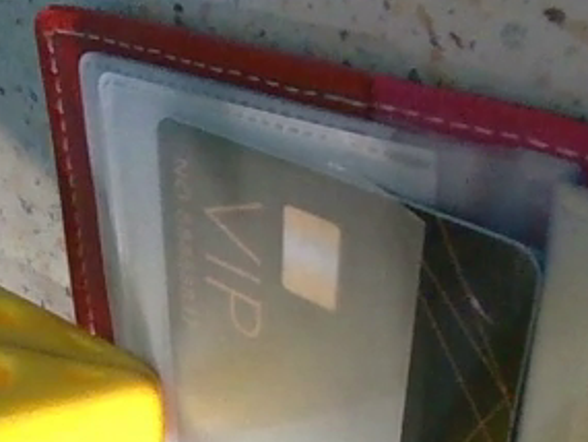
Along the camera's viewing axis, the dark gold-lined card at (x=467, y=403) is 9 centimetres out.
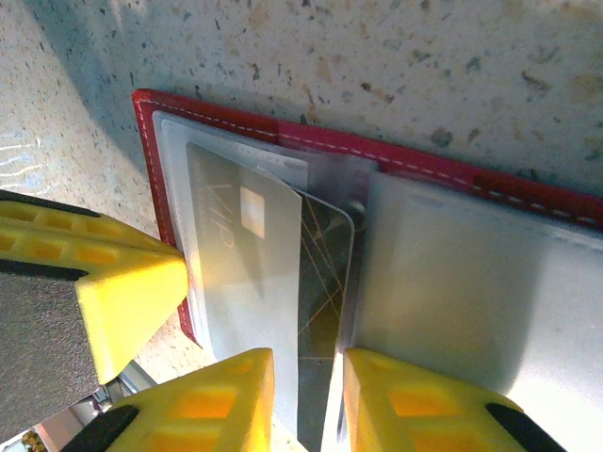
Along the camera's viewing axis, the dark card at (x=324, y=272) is 8 centimetres out.
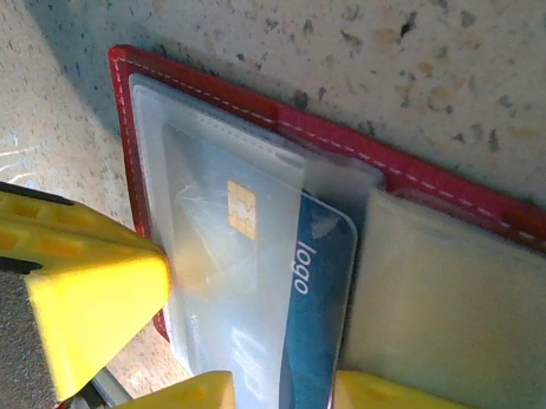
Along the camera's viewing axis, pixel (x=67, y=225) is 13 centimetres out.
